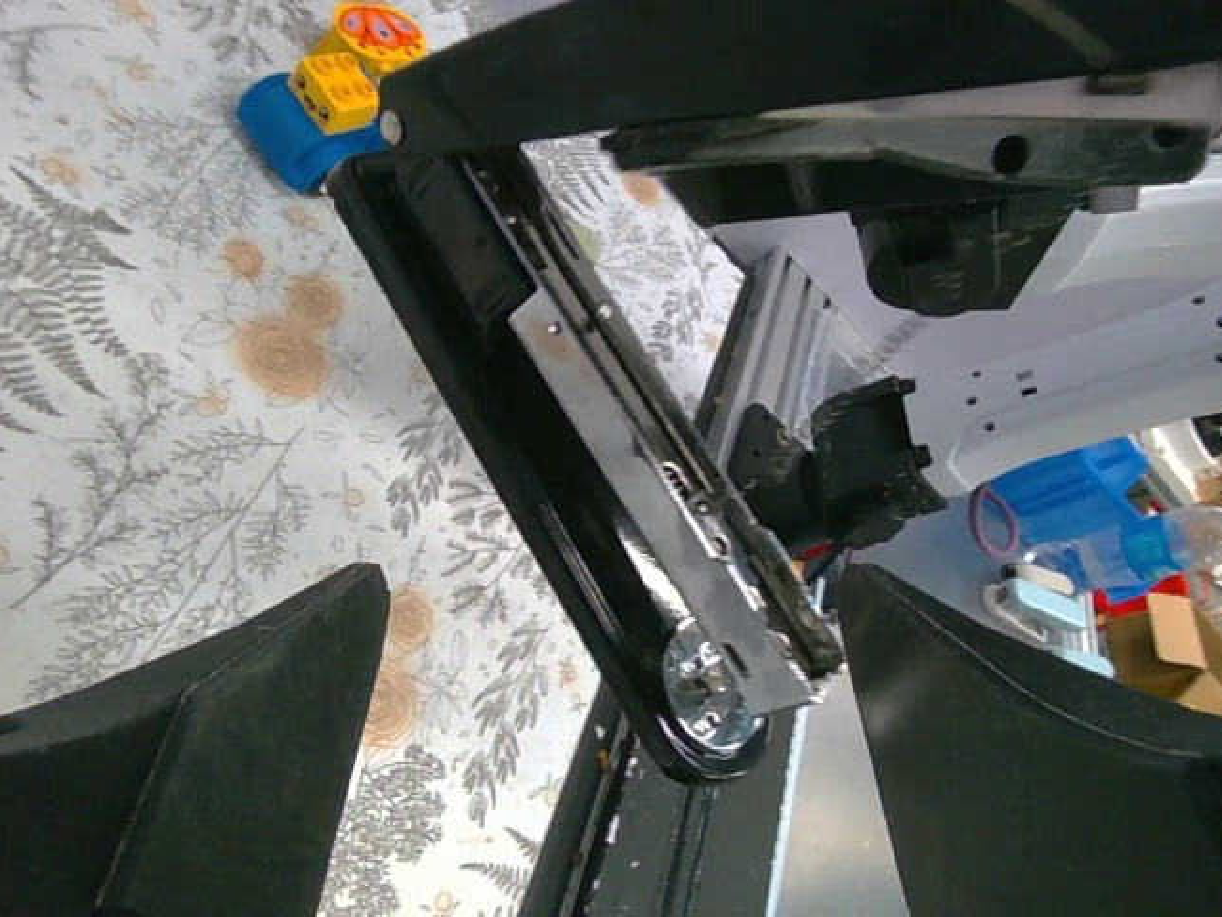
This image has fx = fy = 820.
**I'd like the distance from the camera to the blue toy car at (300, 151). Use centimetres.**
Its depth is about 42 centimetres.

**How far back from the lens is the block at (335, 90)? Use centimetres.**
Maybe 41 centimetres.

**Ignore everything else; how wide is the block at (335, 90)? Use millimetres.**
That'd be about 36 millimetres.

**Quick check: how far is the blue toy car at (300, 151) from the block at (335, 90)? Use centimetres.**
About 4 centimetres apart.

